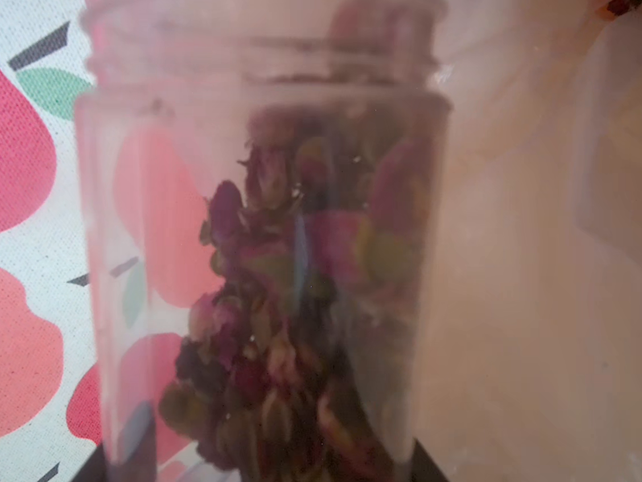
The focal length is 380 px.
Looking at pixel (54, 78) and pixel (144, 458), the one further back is pixel (54, 78).
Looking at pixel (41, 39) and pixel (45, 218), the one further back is pixel (45, 218).
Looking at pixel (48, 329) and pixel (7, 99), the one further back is pixel (48, 329).
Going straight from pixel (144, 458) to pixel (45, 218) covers two hundred fifty-three millimetres.
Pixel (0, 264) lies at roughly two hundred fifty-seven millimetres from the camera.
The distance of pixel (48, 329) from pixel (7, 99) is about one hundred eighty-three millimetres.
